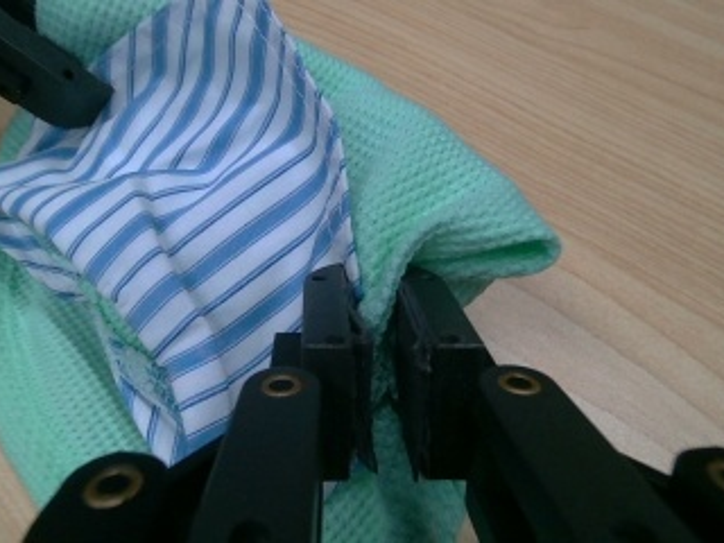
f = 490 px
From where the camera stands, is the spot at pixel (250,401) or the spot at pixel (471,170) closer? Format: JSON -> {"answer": "spot at pixel (250,401)"}
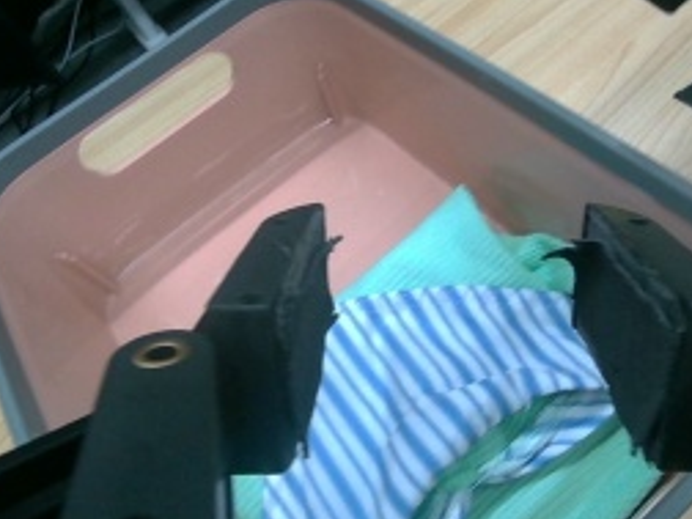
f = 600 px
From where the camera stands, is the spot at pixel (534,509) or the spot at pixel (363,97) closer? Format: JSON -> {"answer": "spot at pixel (534,509)"}
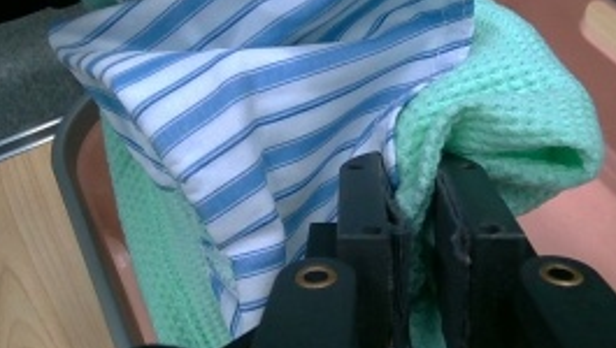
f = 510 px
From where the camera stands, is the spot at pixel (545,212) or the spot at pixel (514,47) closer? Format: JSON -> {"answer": "spot at pixel (514,47)"}
